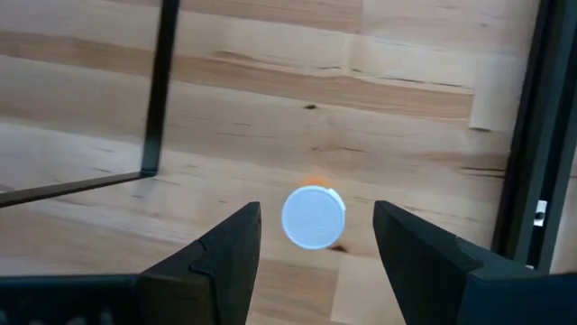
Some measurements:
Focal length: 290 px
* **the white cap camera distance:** 12 cm
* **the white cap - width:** 3 cm
